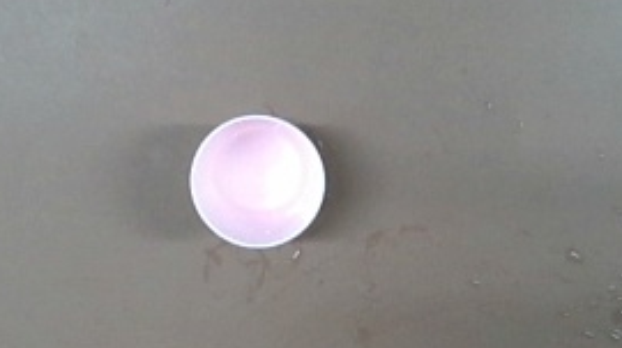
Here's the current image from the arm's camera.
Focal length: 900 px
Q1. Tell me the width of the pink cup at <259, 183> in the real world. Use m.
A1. 0.084

